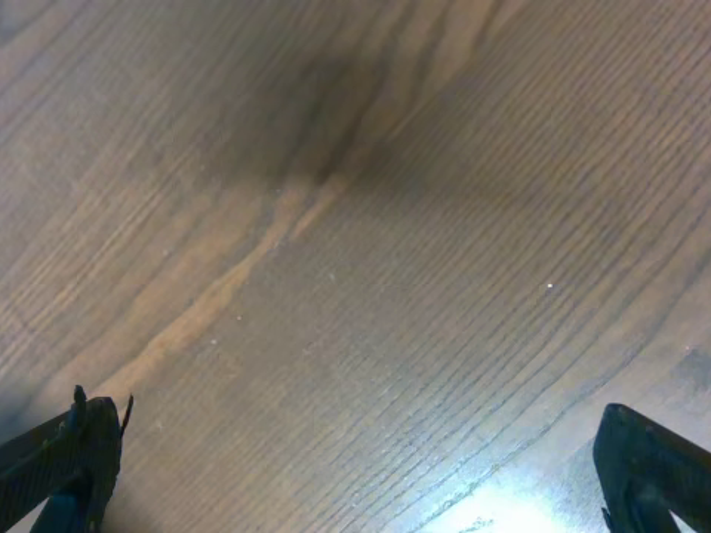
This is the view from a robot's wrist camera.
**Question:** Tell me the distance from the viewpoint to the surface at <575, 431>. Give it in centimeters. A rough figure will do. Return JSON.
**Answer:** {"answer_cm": 24}

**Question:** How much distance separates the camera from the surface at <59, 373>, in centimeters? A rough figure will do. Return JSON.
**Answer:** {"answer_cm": 31}

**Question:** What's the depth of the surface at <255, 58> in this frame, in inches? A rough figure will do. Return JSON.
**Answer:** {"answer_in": 11}

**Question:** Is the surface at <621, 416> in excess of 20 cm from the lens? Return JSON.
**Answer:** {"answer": false}

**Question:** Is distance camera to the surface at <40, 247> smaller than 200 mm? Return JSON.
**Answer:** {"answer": false}

